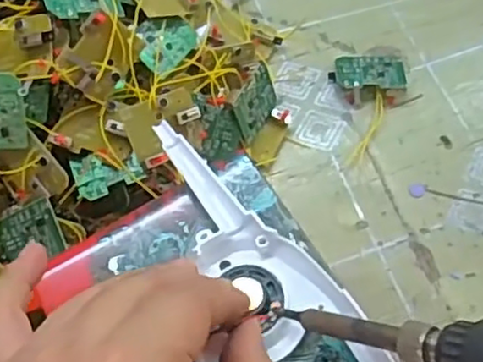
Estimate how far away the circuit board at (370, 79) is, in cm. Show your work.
Edges: (330, 78), (404, 62)
True span ≈ 4.7 cm
Span in the image = √((404 − 330)² + (78 − 62)²) = 76 px
Focal length ≈ 660 px
Distance = focal length × true span ÷ span in the image = 660 × 4.7 ÷ 76 = 40.8 cm
